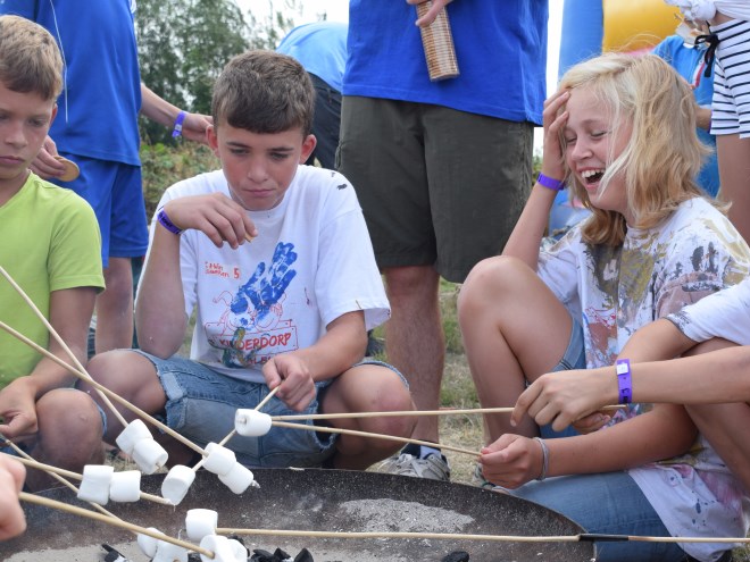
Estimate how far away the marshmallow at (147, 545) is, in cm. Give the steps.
Endpoints: (154, 527), (145, 555)
Actual size: about 5.6 cm
Size in the image = sqrt((154 - 145)^2 + (555 - 527)^2) = 29 px
Focal length: about 1060 px
Depth = focal length * actual size / size in the image = 1060 * 5.6 / 29 = 204.7 cm
